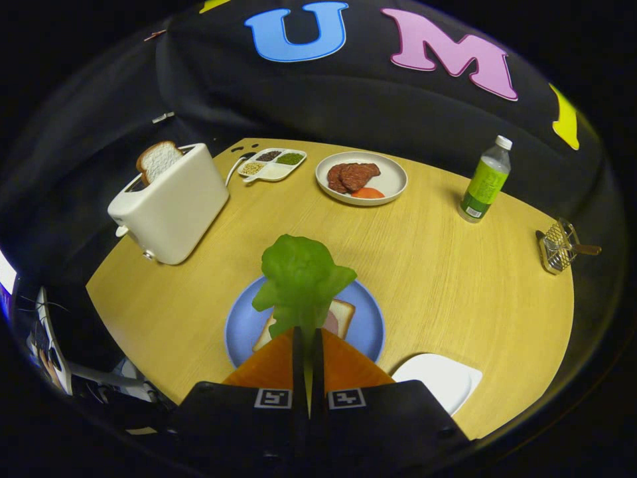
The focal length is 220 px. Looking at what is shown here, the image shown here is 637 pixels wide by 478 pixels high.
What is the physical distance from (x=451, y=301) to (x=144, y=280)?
536 mm

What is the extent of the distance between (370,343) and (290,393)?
0.19m

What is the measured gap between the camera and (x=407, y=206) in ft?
1.31

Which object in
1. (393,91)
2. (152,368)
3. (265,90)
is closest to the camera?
(152,368)

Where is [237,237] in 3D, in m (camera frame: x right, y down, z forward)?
(-0.145, -0.004, 0.371)

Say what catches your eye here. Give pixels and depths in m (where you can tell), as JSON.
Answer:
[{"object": "white plate", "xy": [390, 180], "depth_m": 0.453}, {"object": "divided white dish", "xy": [272, 164], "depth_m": 0.499}, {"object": "empty white tray", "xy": [441, 380], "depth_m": 0.183}, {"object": "white toaster", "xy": [172, 202], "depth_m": 0.283}, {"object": "small wire basket", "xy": [557, 247]}, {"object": "blue plate", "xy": [368, 325], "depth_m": 0.243}]

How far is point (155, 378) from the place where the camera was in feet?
0.63

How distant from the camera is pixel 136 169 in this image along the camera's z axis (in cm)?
63.6

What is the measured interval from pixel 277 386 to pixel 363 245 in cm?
29.3

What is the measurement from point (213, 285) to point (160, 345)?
0.508 feet

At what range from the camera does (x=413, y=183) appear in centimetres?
45.0

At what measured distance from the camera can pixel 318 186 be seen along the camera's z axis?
45.5 cm

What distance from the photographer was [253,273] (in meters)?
0.32

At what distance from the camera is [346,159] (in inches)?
19.60

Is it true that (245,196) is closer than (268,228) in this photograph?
No

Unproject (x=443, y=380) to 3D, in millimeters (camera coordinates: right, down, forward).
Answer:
(162, 201, 182)

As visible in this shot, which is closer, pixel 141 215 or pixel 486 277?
pixel 141 215

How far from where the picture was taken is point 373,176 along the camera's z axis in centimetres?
46.2
